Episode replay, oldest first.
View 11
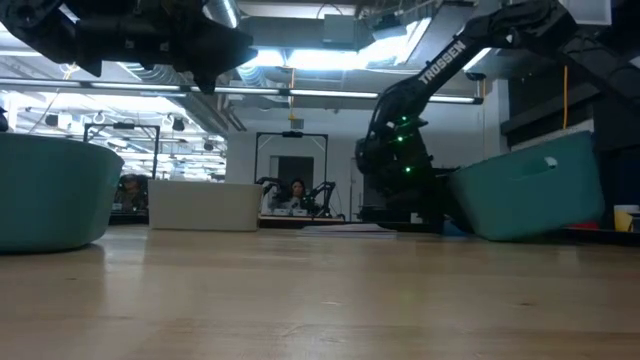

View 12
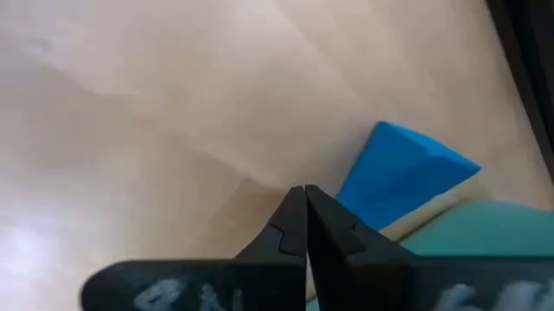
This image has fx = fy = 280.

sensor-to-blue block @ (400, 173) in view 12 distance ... 107 millimeters.
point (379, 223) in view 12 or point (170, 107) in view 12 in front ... Point (170, 107) in view 12.
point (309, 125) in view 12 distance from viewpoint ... 92 millimeters.
